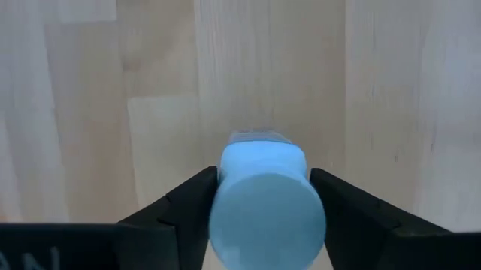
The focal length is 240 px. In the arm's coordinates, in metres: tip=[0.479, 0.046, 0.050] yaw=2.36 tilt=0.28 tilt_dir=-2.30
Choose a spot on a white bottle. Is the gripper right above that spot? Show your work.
White bottle: pixel (264, 202)
Spot straight below the gripper: (265, 179)
Gap right in the image ~ -0.002 m
Gap up in the image ~ 0.001 m
Image right, in the arm's axes = (cos(yaw), sin(yaw)) = (cos(2.36), sin(2.36)) = (-0.710, 0.704)
Image up, in the arm's axes = (-sin(yaw), cos(yaw)) = (-0.704, -0.710)
Move = gap right * image right + gap up * image up = -0.002 * (-0.710, 0.704) + 0.001 * (-0.704, -0.710) = (0.001, -0.002) m
Goal = tip + move = (0.479, 0.046) + (0.001, -0.002) = (0.480, 0.044) m
Length of the move = sqrt(0.001**2 + (-0.002)**2) = 0.002 m
Lined up (within 0.02 m)? 0.002 < 0.02, so yes
